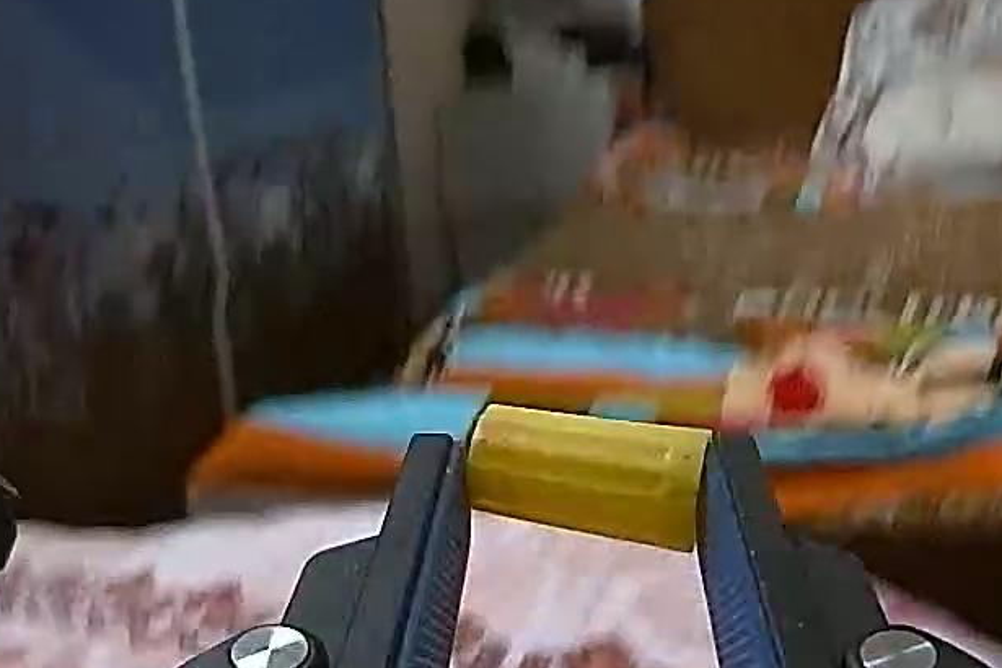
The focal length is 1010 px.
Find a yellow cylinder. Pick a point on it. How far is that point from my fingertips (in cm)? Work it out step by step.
Where the fingertips would meet: at (574, 481), depth ≈ 12.9 cm
Yellow cylinder: at (587, 494), depth ≈ 11.5 cm
Ahead = object depth - fingertip depth = 11.5 - 12.9 = -1.4 cm
Right of the fingertips ≈ 0.1 cm
Down from the fingertips ≈ -0.2 cm
Distance = √(ahead² + right² + down²) = √((-1.4)² + 0.1² + (-0.2)²) = 1.4 cm
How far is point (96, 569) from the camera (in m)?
0.368
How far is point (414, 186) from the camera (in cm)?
215.1
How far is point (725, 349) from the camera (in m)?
0.944
